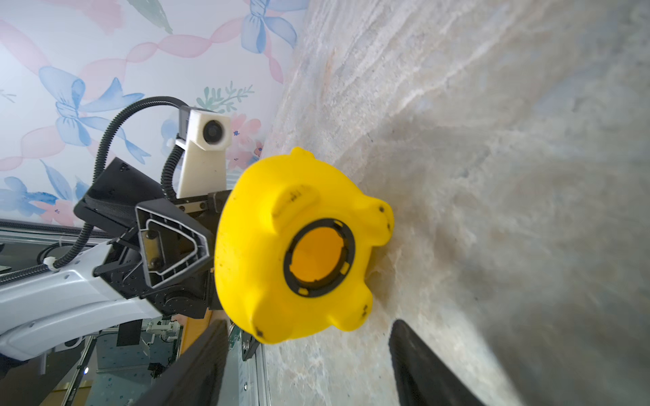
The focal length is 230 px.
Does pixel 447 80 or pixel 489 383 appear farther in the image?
pixel 447 80

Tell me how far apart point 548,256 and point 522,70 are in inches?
2.91

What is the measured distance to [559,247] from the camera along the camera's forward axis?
0.081m

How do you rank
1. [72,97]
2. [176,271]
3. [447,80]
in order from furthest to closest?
1. [72,97]
2. [176,271]
3. [447,80]

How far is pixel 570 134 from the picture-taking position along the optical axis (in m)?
0.083

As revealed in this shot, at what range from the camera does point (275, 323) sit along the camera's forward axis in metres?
0.112

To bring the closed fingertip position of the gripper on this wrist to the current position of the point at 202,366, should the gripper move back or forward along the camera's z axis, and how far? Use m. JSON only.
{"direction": "back", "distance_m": 0.022}

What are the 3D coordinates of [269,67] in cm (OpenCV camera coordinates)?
(-8.8, -27.2, 49.0)

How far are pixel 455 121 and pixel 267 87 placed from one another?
47.1 centimetres

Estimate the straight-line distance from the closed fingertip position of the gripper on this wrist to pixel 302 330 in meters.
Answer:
0.032

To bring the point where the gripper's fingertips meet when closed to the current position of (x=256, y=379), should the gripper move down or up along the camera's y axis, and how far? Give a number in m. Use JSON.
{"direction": "down", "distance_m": 0.177}

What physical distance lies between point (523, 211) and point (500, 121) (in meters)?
0.040

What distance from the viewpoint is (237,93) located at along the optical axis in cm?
50.1

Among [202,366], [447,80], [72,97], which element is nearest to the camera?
[202,366]

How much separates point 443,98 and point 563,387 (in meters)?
0.126

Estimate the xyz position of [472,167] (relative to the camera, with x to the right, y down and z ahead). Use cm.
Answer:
(7.9, -1.6, 11.1)

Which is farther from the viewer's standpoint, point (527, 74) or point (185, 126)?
point (185, 126)

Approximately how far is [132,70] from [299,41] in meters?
0.316

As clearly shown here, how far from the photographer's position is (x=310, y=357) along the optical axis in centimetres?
20.7

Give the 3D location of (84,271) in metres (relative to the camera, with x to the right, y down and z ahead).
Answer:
(-0.273, 0.077, 0.274)

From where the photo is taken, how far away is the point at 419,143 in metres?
0.140

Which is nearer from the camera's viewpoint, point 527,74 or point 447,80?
point 527,74

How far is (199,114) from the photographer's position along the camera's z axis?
0.650ft

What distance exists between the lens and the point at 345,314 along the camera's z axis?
0.127 meters

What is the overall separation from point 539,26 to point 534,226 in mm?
79

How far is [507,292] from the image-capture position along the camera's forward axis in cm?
9.1

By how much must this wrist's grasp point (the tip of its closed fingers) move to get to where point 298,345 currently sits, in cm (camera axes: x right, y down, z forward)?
(-1.4, 8.5, 13.7)
